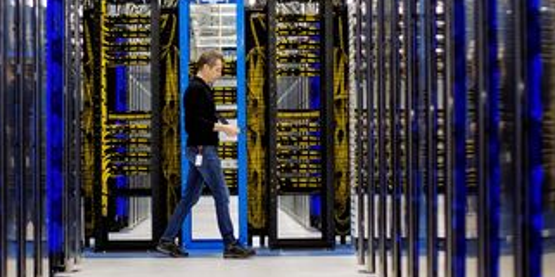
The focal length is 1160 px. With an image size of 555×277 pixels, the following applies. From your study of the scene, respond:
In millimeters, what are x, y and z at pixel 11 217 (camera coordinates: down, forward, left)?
(530, 7734, 1790)

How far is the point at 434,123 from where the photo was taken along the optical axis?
710 cm

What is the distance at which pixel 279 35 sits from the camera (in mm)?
11760

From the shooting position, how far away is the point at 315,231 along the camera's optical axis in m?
14.1

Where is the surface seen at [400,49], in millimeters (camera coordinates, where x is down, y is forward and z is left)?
(-640, 8367, -881)

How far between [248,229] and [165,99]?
1.58 m

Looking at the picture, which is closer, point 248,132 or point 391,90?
point 391,90

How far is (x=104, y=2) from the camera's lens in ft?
37.9

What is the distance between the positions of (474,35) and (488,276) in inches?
48.2

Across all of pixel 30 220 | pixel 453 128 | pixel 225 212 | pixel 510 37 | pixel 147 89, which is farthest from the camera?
pixel 147 89

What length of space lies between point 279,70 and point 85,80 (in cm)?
195

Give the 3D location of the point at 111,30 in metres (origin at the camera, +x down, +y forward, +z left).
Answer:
(-1.09, 11.66, 1.68)

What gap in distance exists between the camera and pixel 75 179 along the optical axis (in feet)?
35.0

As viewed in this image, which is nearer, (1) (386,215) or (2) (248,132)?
(1) (386,215)

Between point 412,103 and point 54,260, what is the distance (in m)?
3.91

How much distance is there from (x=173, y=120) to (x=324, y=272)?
2.65m

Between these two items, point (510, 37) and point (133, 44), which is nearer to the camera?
point (510, 37)

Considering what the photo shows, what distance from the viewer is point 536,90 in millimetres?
4877

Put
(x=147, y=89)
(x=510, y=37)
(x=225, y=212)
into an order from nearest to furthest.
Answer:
1. (x=510, y=37)
2. (x=225, y=212)
3. (x=147, y=89)

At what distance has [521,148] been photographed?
5.03 metres

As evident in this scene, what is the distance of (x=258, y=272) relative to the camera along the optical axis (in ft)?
33.1

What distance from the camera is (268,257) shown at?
37.4 ft

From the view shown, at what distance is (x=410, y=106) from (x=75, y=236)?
13.4 feet
